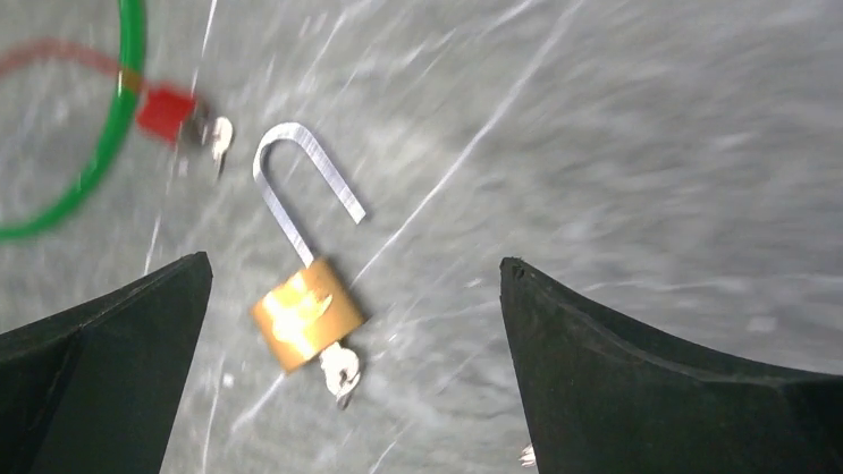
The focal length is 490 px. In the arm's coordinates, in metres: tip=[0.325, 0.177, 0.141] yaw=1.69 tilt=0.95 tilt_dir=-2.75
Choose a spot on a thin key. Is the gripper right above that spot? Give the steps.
Thin key: at (222, 132)
Where the gripper would land: (446, 244)
Gap right in the picture: about -0.144 m
Gap up in the picture: about 0.070 m
Picture right, in the arm's axes = (cos(yaw), sin(yaw)) = (cos(1.69), sin(1.69)) = (-0.119, 0.993)
Picture up, in the arm's axes = (-sin(yaw), cos(yaw)) = (-0.993, -0.119)
Move = gap right * picture right + gap up * picture up = -0.144 * (-0.119, 0.993) + 0.070 * (-0.993, -0.119) = (-0.052, -0.151) m
New position = tip + move = (0.325, 0.177) + (-0.052, -0.151) = (0.273, 0.026) m
Length of the move = sqrt((-0.052)^2 + (-0.151)^2) = 0.160 m
Lined up (within 0.02 m)? 0.160 >= 0.02, so no
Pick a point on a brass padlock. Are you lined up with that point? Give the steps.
Brass padlock: at (306, 314)
Where the gripper would land: (446, 244)
Gap right in the picture: about -0.077 m
Gap up in the picture: about -0.041 m
Picture right, in the arm's axes = (cos(yaw), sin(yaw)) = (cos(1.69), sin(1.69)) = (-0.119, 0.993)
Picture up, in the arm's axes = (-sin(yaw), cos(yaw)) = (-0.993, -0.119)
Move = gap right * picture right + gap up * picture up = -0.077 * (-0.119, 0.993) + (-0.041) * (-0.993, -0.119) = (0.050, -0.072) m
New position = tip + move = (0.325, 0.177) + (0.050, -0.072) = (0.375, 0.105) m
Length of the move = sqrt(0.050^2 + (-0.072)^2) = 0.088 m
Lined up (within 0.02 m)? 0.088 >= 0.02, so no
